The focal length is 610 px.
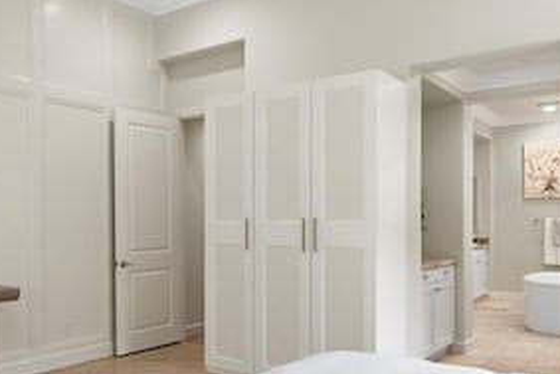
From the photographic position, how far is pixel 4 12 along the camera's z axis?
4313mm

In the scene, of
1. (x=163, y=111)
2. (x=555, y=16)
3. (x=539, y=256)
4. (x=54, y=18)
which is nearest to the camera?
(x=555, y=16)

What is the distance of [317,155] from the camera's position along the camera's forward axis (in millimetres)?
4236

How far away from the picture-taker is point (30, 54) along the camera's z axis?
450 cm

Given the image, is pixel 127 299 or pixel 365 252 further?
pixel 127 299

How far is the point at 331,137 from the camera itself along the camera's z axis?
4207 mm

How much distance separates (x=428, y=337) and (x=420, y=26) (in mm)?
2383

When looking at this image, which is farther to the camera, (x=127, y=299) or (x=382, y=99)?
(x=127, y=299)

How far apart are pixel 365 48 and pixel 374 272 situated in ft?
5.41

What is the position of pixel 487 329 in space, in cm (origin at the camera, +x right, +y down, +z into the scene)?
(219, 157, 702)

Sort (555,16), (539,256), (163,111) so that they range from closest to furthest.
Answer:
1. (555,16)
2. (163,111)
3. (539,256)

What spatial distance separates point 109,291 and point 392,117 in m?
2.71

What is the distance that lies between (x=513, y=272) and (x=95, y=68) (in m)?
7.31

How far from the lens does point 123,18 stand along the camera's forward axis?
537 cm

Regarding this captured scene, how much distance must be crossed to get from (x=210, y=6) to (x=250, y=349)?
2925mm

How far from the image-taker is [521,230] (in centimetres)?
983

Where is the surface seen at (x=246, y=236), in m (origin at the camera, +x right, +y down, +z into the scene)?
(-0.27, 0.37, 4.51)

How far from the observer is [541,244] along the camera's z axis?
31.5 feet

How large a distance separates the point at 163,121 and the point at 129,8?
1.04m

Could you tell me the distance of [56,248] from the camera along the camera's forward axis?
4.63m

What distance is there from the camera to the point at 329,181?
4.19 meters

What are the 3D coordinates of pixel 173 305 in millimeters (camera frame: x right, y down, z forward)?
(-1032, 1133, 5664)
